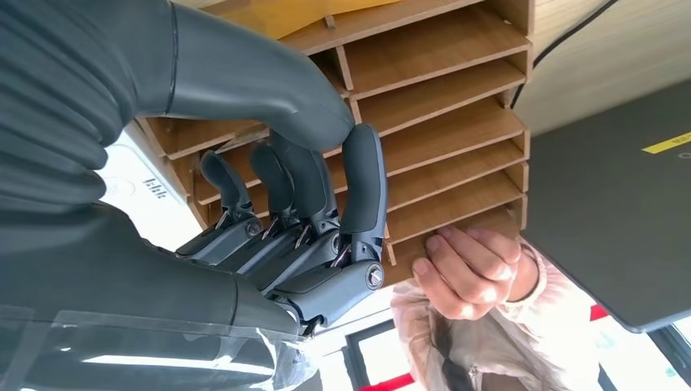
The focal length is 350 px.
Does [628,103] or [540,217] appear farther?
[628,103]

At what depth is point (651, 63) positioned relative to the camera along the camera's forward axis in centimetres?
33.4

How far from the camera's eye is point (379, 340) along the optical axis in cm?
327.5

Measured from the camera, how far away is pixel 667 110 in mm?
326

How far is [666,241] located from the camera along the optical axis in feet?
0.676

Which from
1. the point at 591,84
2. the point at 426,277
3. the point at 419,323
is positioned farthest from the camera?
the point at 419,323

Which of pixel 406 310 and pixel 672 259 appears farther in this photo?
pixel 406 310

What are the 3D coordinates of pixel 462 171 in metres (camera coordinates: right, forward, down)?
(0.074, 0.220, -0.018)

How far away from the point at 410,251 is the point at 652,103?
30.3 centimetres

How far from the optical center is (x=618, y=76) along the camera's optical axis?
13.28 inches

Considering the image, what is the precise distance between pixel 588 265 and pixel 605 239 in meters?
0.027

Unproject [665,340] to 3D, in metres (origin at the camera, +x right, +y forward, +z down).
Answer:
(2.397, 2.602, 1.046)

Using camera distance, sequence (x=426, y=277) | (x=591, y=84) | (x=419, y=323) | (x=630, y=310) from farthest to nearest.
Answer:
1. (x=419, y=323)
2. (x=591, y=84)
3. (x=426, y=277)
4. (x=630, y=310)

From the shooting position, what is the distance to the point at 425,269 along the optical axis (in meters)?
0.251

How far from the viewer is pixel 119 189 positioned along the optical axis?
0.832 ft

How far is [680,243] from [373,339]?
332.9 centimetres

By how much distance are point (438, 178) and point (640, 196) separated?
0.497ft

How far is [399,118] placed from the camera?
190 millimetres

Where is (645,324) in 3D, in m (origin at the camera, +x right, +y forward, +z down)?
(0.147, 0.170, 0.061)

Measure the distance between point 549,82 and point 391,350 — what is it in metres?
3.301

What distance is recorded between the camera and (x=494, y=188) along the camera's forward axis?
23.8 cm

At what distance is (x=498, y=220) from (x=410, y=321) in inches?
26.70

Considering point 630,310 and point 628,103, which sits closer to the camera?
point 630,310
